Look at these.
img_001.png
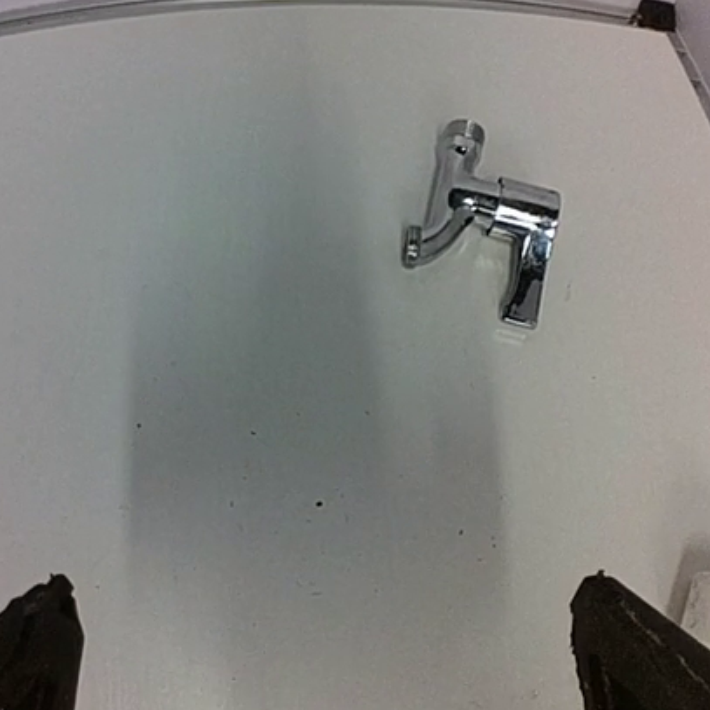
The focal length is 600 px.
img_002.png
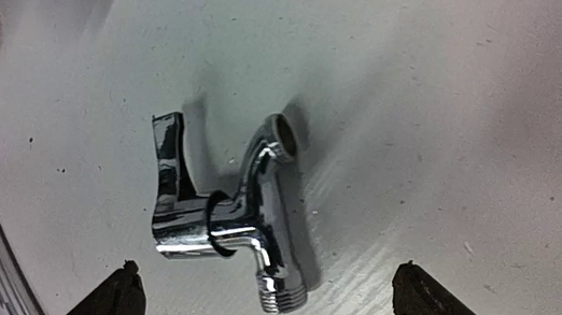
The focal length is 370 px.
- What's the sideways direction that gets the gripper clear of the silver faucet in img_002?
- right
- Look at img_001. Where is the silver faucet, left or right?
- right
